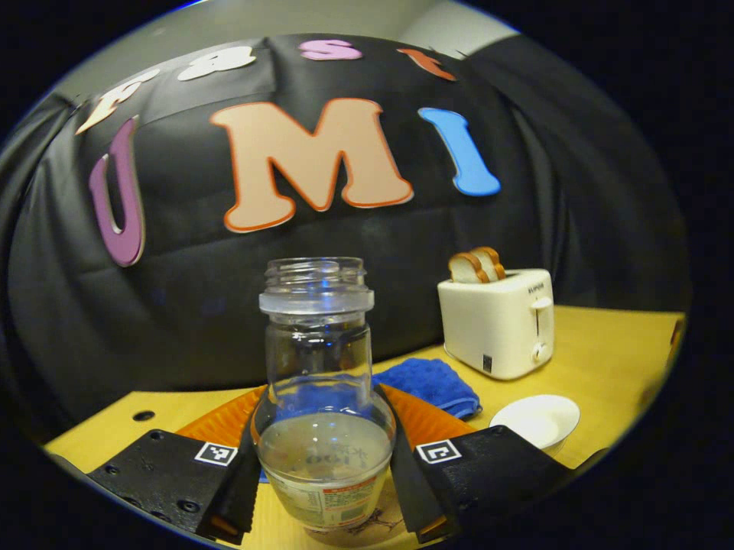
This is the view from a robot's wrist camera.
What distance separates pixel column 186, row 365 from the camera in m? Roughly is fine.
0.37 m

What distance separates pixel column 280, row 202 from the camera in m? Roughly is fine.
0.38 m

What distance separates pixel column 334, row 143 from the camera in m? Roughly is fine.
0.40 m

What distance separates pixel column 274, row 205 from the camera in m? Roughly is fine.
0.38 m

